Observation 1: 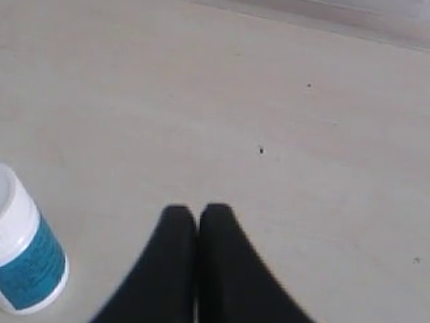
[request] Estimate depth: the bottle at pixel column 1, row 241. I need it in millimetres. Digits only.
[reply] 253
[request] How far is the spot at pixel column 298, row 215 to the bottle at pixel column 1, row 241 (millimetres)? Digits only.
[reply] 137
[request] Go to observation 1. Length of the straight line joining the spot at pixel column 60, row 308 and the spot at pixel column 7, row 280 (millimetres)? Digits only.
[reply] 39
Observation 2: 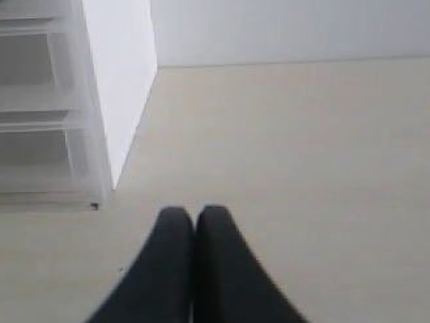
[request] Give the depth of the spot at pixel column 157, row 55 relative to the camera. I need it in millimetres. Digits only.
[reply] 700
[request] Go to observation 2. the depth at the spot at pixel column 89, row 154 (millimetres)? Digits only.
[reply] 490
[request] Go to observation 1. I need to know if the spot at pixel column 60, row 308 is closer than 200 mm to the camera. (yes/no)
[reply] No.
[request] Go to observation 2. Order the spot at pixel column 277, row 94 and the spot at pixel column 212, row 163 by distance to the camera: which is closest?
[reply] spot at pixel column 212, row 163
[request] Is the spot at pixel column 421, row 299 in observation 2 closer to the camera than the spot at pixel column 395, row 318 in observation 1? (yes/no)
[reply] No.
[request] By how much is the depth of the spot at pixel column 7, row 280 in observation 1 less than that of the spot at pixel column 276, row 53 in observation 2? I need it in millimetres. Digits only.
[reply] 418
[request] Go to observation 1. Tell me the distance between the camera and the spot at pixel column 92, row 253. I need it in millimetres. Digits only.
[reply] 318
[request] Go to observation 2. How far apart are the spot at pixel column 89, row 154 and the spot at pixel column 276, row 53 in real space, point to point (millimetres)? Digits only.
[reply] 280
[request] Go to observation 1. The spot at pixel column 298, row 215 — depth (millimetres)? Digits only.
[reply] 315
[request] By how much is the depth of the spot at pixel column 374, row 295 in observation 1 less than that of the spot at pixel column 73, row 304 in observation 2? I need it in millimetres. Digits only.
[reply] 133
